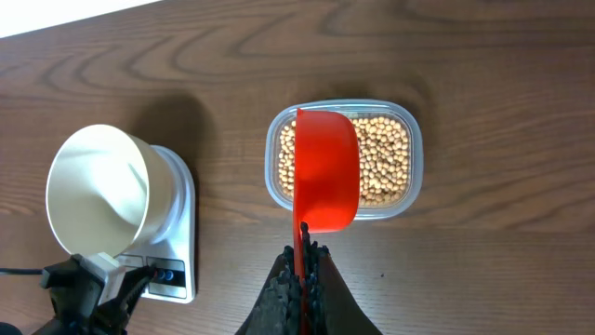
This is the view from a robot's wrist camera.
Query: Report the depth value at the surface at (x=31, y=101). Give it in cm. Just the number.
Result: 56
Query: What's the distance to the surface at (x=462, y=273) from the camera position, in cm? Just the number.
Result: 33
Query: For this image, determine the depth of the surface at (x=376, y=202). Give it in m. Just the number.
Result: 0.31
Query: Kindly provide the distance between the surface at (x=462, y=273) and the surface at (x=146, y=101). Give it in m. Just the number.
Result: 0.50
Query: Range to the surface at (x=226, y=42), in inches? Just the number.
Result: 17
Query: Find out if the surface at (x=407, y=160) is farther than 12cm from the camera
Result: Yep.
